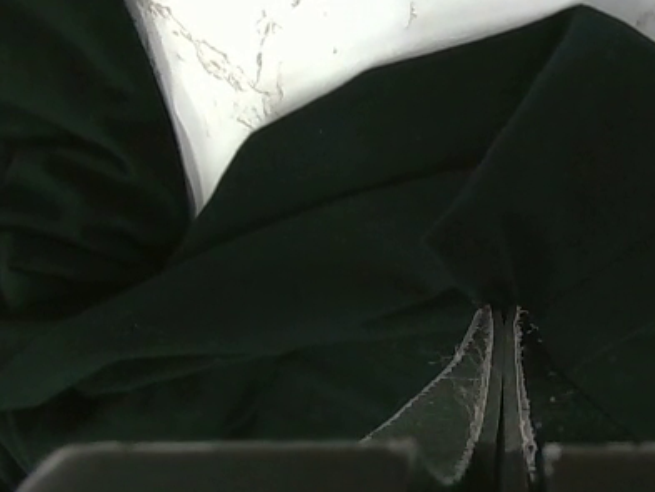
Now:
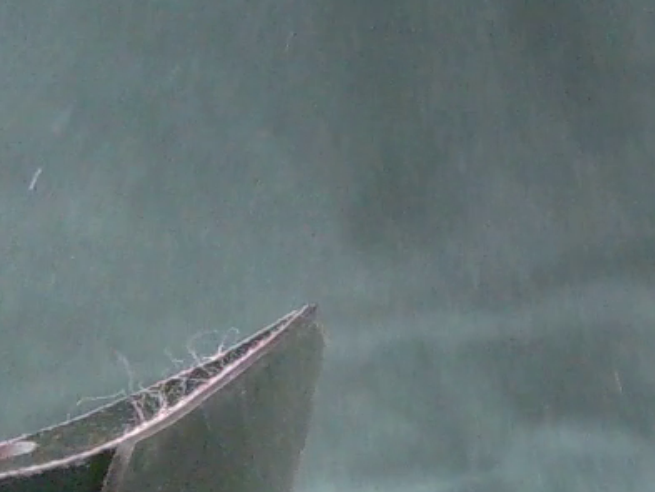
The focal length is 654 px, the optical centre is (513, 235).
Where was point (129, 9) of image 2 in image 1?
out of view
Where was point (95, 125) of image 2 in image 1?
out of view
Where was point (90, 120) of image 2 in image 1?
out of view
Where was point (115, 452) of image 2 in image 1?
on the gripper
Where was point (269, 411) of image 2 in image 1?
on the gripper
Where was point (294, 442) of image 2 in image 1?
on the gripper
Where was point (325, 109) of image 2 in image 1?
out of view
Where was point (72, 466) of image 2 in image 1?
on the gripper
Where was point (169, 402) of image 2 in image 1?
on the gripper
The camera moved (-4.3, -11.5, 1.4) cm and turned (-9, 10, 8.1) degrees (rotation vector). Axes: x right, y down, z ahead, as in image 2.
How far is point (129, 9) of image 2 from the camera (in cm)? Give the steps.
Same point in image 1: out of view, so can't triangulate
Depth ≈ 13.5 cm
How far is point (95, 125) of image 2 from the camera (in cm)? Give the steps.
Same point in image 1: out of view, so can't triangulate
Depth ≈ 15.0 cm
